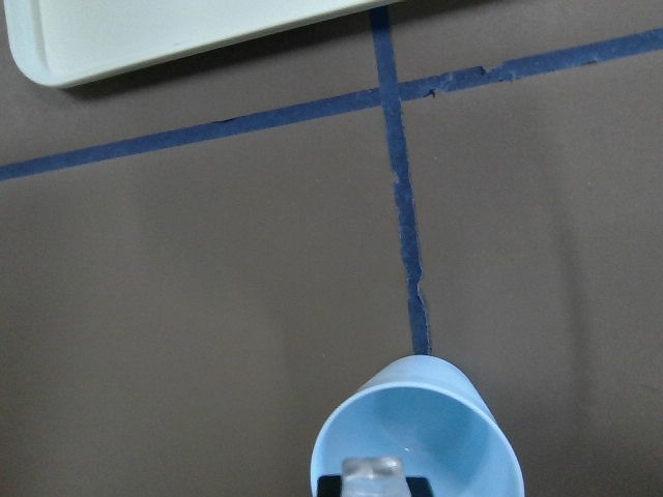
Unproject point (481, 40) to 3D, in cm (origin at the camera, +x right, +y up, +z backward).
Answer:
(7.5, 10.4, -24.1)

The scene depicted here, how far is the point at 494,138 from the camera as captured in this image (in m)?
0.24

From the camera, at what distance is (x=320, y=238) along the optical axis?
26.4 centimetres

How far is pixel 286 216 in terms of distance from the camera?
0.27 metres

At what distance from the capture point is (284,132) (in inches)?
10.50

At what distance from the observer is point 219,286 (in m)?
0.28

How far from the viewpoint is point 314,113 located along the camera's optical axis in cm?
26.2

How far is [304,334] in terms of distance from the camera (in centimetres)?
26.7

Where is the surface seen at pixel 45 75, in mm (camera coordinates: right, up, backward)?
(-178, 106, -295)

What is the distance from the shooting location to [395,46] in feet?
0.82

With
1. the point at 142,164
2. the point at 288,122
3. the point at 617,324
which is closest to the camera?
the point at 617,324

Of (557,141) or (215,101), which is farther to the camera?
(215,101)

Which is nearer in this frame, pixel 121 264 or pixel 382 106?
pixel 382 106

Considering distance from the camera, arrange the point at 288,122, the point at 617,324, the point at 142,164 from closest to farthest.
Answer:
1. the point at 617,324
2. the point at 288,122
3. the point at 142,164

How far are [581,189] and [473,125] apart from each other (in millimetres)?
61

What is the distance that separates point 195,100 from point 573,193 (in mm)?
211

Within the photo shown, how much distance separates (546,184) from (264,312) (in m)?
0.16

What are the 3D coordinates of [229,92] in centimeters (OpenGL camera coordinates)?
(-5.9, 8.8, -27.4)

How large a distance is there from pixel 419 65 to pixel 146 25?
162mm

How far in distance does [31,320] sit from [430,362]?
25.6 centimetres

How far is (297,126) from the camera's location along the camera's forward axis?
265mm

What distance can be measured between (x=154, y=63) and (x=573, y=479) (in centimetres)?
31.8

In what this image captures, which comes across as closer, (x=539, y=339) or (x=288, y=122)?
(x=539, y=339)
